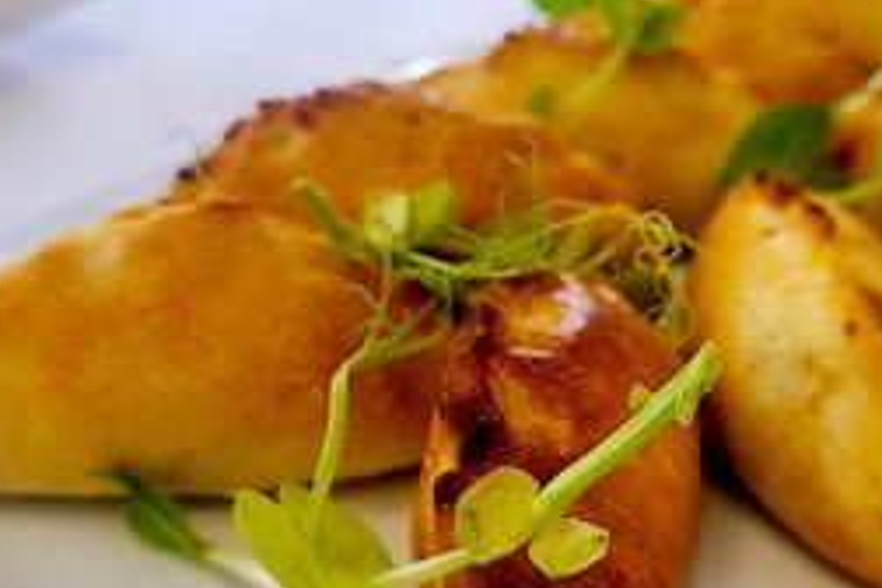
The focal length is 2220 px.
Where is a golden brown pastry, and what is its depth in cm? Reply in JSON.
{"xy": [145, 362], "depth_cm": 28.1}
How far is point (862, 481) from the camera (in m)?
0.266
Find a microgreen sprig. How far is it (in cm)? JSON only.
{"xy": [481, 519], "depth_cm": 23.5}
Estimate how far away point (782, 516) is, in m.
0.275
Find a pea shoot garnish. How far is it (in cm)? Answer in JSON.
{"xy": [404, 327], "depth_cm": 28.6}
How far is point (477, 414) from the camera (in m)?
0.252
